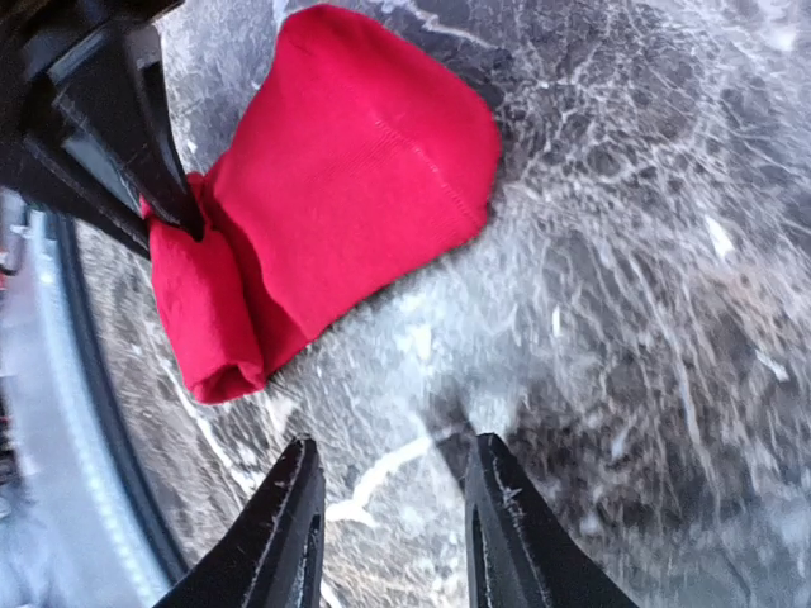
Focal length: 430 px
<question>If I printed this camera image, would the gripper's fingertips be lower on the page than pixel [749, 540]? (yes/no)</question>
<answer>no</answer>
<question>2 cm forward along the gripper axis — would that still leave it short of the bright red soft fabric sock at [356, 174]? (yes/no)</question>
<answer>yes</answer>
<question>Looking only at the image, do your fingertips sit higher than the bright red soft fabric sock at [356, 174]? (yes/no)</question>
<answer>no</answer>
